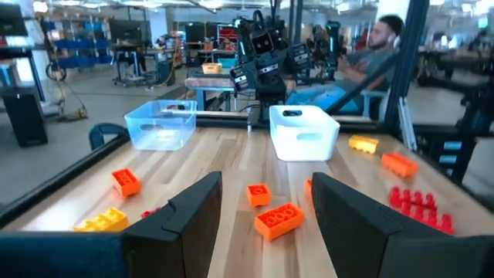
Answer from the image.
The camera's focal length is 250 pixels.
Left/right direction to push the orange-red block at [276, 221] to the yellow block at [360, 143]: right.
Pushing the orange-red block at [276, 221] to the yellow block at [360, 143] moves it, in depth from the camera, farther
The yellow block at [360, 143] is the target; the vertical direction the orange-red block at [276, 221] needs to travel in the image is up.
